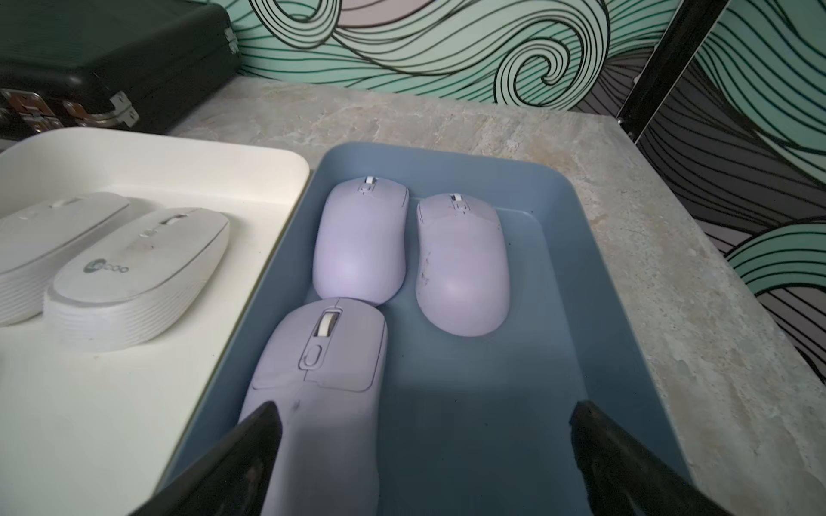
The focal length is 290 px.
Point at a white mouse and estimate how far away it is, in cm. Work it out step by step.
Pixel: (134, 276)
Opposite edges: (113, 233), (172, 324)
Apparent size = √((172 − 113)² + (324 − 233)²) = 108 px
True size ≈ 5.8 cm
Depth = focal length × true size ÷ apparent size = 290 × 5.8 ÷ 108 = 15.6 cm
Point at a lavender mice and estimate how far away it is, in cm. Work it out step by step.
Pixel: (362, 241)
Opposite edges: (317, 232), (404, 245)
Apparent size = √((404 − 317)² + (245 − 232)²) = 88 px
True size ≈ 5.5 cm
Depth = focal length × true size ÷ apparent size = 290 × 5.5 ÷ 88 = 18.1 cm
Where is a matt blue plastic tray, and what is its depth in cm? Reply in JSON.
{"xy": [491, 401], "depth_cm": 15.9}
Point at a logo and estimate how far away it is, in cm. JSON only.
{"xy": [104, 265], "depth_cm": 14.5}
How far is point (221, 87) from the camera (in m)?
0.346
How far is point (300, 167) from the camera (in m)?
0.221
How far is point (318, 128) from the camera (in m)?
0.319
